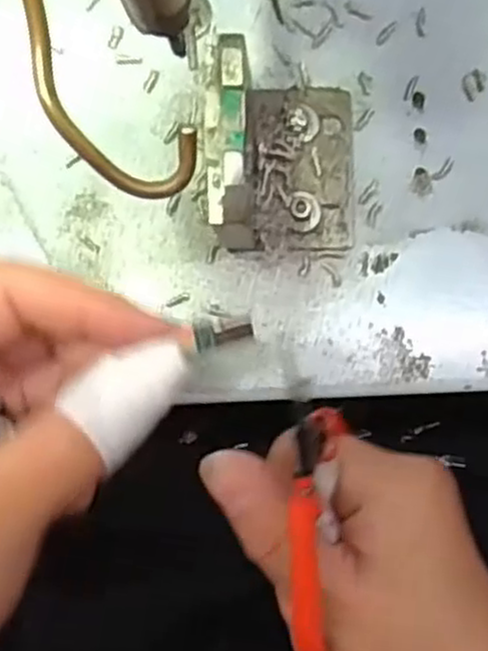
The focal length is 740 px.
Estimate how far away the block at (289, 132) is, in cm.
21.4
